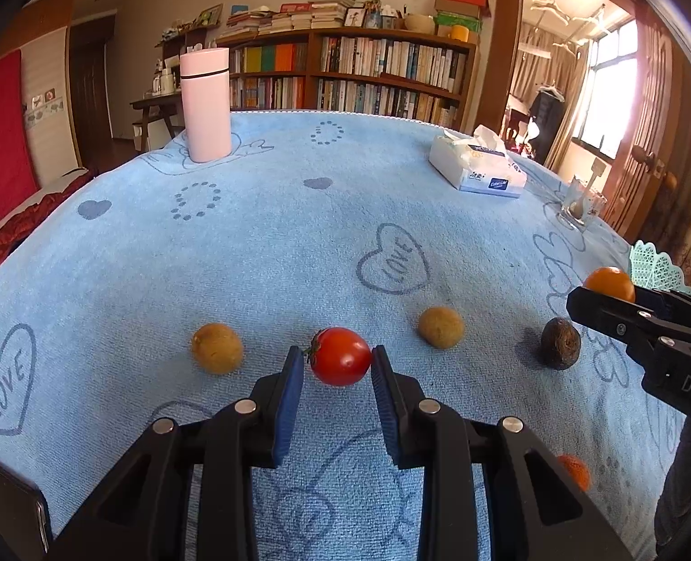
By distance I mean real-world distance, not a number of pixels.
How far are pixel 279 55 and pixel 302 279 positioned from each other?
68.81 inches

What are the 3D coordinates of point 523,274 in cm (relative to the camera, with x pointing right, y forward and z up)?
(16.8, 22.4, 0.6)

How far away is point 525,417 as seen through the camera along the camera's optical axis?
0.427 feet

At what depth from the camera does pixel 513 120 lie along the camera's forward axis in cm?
220.7

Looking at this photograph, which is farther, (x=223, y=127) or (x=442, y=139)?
(x=442, y=139)

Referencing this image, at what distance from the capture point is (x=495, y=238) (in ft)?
0.835

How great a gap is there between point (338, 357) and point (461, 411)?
3.26 inches

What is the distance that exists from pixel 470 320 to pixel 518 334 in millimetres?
42

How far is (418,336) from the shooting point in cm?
16.6

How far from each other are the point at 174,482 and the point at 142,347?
0.361 feet

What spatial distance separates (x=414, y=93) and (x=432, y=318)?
4.286ft

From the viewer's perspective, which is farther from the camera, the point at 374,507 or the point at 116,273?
the point at 116,273

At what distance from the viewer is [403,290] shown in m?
0.192

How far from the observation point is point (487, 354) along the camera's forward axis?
0.162 metres

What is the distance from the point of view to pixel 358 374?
11.3cm

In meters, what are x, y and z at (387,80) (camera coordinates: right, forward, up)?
(0.204, 1.050, 0.932)

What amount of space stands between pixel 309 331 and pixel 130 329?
11.2 centimetres

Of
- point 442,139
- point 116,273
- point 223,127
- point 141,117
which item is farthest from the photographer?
point 141,117

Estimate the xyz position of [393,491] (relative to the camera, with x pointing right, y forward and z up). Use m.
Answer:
(0.023, 0.099, -0.096)

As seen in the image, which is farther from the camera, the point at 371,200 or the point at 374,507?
the point at 371,200

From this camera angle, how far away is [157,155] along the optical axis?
27.7 centimetres

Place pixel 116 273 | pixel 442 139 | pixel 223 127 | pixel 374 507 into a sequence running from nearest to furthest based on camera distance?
pixel 374 507, pixel 116 273, pixel 223 127, pixel 442 139

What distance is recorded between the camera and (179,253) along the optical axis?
180mm
